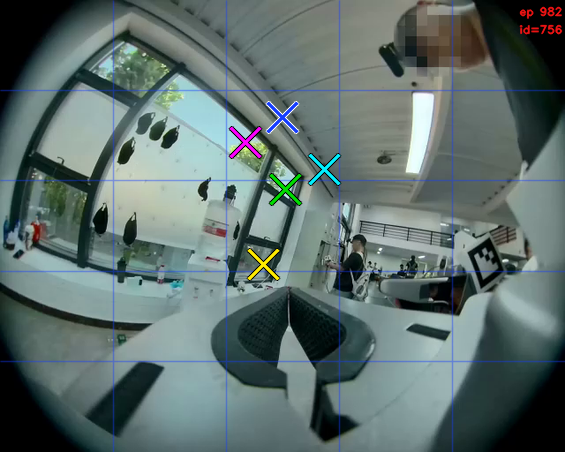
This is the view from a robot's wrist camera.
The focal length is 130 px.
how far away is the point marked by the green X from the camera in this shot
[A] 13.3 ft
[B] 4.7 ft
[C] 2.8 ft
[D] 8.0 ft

D

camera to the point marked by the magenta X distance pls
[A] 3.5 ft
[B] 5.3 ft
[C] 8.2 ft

B

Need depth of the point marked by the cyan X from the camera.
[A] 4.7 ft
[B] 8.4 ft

B

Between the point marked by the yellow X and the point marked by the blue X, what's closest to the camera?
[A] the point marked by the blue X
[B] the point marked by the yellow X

A

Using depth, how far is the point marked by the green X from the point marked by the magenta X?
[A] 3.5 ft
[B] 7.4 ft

A

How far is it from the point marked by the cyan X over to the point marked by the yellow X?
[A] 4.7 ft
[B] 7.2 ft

B

